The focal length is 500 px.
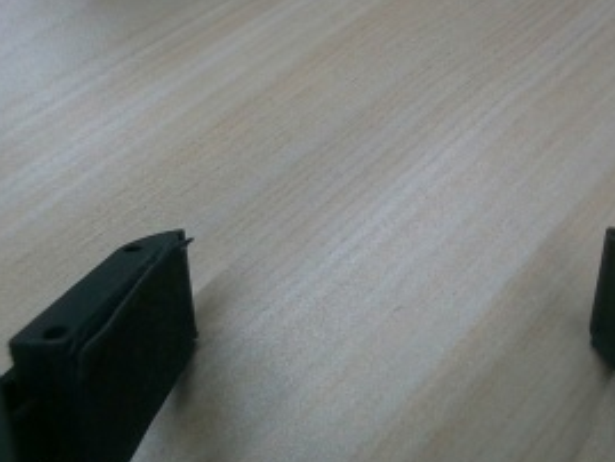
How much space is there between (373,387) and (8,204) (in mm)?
96

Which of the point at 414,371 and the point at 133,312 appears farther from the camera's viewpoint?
the point at 414,371

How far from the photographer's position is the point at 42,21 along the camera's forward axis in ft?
0.510

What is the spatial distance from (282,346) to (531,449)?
52mm

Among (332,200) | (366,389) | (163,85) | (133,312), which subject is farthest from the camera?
(163,85)

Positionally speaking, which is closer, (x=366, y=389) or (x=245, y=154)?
(x=366, y=389)

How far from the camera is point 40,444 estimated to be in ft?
0.196

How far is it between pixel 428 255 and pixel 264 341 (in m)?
0.041

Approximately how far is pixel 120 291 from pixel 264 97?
82 millimetres

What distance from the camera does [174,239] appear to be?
83 mm

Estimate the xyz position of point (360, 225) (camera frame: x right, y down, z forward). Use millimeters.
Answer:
(12, -1, 115)

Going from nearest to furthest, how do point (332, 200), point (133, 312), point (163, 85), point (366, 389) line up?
point (133, 312)
point (366, 389)
point (332, 200)
point (163, 85)

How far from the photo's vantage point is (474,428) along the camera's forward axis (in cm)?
9.3

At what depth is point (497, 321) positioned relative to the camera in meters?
0.102

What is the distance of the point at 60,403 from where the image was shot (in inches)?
2.29

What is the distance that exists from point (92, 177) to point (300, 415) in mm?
77

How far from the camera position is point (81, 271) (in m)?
0.115

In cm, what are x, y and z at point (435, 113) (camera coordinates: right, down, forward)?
(3.4, -3.1, 12.9)

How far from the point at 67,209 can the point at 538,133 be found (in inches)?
4.66

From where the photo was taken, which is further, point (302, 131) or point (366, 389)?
point (302, 131)

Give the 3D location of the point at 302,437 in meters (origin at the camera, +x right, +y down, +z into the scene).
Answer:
(-0.001, 0.039, 0.095)

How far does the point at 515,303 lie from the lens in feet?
0.340

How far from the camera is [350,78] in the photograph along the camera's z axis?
137 millimetres
